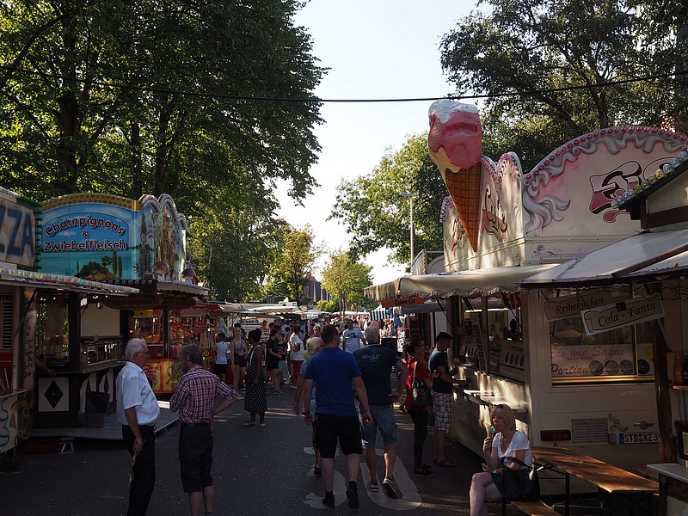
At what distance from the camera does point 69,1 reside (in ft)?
63.7

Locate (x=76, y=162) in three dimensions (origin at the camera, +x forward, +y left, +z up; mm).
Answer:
(21688, 8268, 2933)

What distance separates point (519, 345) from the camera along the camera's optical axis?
9352 mm

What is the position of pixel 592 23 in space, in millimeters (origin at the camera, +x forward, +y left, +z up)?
(24844, -8803, 8286)

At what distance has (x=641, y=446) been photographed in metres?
8.42

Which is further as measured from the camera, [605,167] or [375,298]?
[375,298]

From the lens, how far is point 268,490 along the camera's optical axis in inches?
327

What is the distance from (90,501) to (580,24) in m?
23.2

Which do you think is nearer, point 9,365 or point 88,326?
point 9,365

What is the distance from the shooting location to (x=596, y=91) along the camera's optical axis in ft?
86.6

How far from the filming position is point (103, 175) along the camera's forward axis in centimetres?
2423

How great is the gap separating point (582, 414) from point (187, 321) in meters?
18.4

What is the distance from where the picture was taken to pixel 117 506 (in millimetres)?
7793

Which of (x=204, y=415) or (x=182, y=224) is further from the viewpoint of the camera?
(x=182, y=224)

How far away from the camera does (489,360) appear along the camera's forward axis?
10648 mm

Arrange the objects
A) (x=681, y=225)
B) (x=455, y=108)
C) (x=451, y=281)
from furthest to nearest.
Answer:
(x=455, y=108) > (x=451, y=281) > (x=681, y=225)

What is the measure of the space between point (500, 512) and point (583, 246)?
3.64 metres

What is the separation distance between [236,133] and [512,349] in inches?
617

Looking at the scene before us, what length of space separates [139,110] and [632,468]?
690 inches

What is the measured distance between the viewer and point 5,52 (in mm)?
20984

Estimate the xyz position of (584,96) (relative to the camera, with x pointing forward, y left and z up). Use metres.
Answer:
(27.31, -9.34, 6.27)

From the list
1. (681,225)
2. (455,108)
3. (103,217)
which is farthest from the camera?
(103,217)

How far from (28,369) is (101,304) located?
609 centimetres
